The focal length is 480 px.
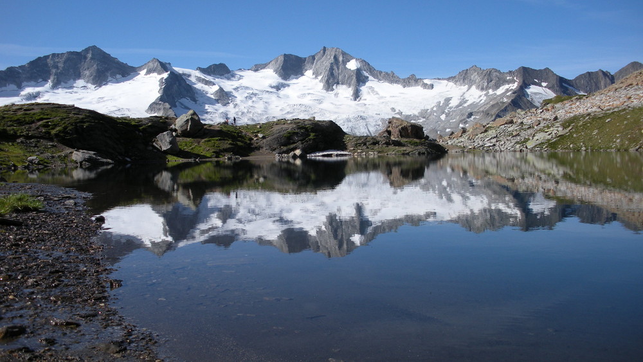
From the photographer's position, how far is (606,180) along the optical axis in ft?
165

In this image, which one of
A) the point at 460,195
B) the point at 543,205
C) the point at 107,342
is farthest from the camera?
the point at 460,195

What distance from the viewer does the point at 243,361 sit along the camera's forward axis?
1165 centimetres

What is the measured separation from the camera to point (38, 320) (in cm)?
1352

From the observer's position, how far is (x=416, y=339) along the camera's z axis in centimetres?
1273

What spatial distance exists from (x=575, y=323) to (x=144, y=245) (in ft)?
64.7

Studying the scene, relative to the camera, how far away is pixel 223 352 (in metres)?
12.1

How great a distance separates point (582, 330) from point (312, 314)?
24.6ft

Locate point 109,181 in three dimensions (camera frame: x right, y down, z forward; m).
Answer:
(-29.67, 0.00, 66.88)

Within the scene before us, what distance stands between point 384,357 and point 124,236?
64.6ft

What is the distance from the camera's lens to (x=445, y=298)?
51.6ft

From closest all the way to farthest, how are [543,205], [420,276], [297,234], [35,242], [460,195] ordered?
[420,276] < [35,242] < [297,234] < [543,205] < [460,195]

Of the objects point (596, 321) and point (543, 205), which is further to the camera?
point (543, 205)

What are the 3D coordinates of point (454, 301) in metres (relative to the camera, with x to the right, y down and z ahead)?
(4.32, 3.89, 15.46)

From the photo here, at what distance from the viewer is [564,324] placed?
13430 mm

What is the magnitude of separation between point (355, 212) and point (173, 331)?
2215 cm

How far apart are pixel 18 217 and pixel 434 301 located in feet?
85.9

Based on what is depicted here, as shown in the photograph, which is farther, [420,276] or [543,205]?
[543,205]

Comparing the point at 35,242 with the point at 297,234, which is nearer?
the point at 35,242

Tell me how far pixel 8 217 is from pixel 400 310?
24056mm

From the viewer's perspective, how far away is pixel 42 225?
27.2m

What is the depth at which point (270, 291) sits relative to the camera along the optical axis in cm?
1681

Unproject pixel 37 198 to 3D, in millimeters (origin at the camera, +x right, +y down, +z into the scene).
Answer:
(-23298, 1425, 39188)
